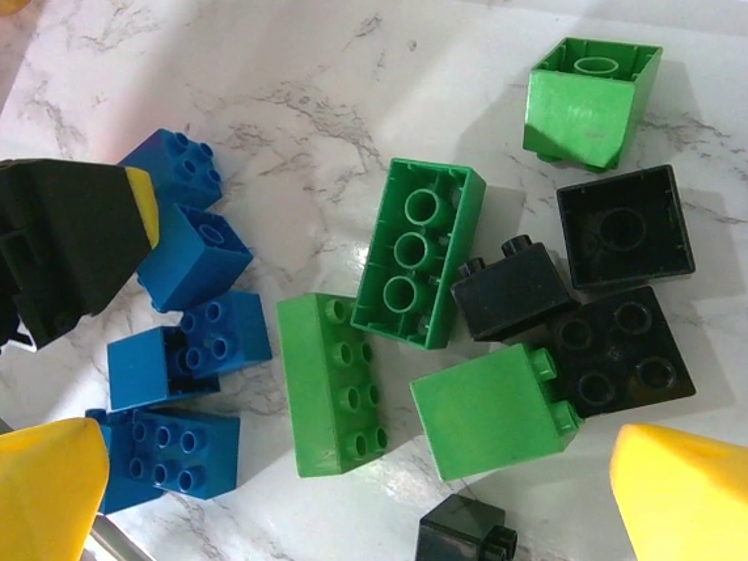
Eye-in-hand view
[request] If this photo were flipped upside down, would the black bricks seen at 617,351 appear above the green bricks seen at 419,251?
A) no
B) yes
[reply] B
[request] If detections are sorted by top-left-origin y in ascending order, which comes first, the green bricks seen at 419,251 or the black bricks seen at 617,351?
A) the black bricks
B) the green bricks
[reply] B
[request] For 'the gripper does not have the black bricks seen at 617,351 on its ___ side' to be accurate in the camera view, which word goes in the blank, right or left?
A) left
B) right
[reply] A
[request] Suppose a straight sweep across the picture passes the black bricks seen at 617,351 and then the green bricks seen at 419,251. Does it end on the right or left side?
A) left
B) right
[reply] A
